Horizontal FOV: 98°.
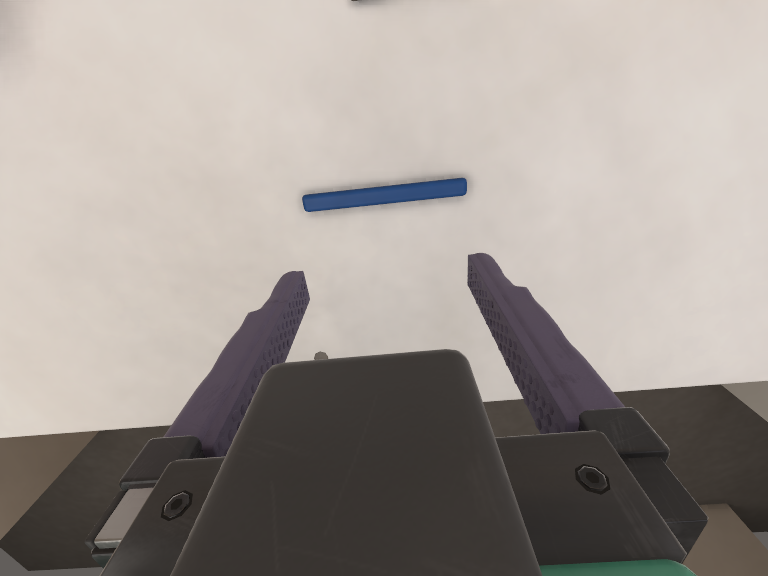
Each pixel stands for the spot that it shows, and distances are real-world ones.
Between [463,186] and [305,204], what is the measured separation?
133mm

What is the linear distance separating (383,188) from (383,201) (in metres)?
0.011

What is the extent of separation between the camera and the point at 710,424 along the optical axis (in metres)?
1.468

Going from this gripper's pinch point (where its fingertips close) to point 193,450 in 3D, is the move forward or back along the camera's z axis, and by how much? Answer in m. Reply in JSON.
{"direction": "back", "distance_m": 0.093}

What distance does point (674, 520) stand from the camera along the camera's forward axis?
5.5 cm

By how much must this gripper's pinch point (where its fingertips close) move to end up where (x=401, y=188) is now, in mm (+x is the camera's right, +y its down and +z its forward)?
(13, -77, 108)

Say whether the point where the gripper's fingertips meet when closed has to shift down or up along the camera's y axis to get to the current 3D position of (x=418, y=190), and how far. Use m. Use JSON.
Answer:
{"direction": "up", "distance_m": 0.076}

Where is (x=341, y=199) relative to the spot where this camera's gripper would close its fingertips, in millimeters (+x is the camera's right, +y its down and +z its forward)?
(-37, -69, 112)

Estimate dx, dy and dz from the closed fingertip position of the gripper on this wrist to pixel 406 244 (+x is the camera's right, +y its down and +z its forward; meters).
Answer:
(0.020, -0.035, 0.139)

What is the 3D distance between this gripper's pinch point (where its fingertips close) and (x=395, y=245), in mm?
144

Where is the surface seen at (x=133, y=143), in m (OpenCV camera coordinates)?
(-0.202, -0.116, 0.269)

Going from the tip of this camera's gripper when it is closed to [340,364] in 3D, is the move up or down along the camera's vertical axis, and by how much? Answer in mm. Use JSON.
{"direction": "down", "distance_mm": 17}

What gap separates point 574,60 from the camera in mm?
243

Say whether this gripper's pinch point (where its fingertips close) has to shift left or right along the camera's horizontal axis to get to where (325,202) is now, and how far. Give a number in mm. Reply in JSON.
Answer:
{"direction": "left", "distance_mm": 51}

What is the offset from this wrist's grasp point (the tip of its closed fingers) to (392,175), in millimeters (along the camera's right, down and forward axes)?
(6, -89, 111)

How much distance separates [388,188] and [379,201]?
0.013 meters

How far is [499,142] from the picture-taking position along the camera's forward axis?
268mm

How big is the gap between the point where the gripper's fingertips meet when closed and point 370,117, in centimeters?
15.7

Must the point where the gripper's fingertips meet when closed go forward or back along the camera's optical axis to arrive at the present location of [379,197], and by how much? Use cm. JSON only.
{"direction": "forward", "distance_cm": 11.2}

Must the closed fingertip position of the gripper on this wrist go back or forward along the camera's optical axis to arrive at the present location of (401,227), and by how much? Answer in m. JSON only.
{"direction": "forward", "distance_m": 0.132}
